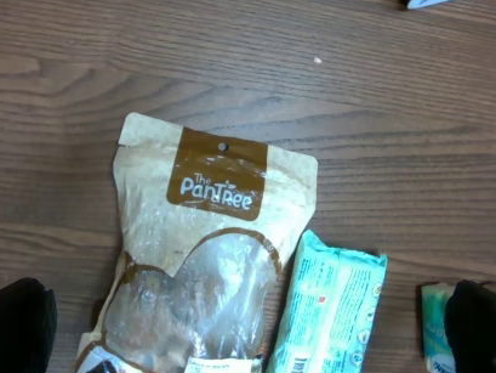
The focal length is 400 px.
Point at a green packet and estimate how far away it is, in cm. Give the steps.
Pixel: (337, 280)
Edges: (286, 305), (372, 327)
Apparent span = √((372 − 286)² + (327 − 305)²) = 89 px
True span ≈ 7.2 cm
Distance from the camera = focal length × true span ÷ apparent span = 400 × 7.2 ÷ 89 = 32.4 cm
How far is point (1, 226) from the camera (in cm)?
28.8
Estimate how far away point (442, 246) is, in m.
0.35
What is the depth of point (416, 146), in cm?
34.5
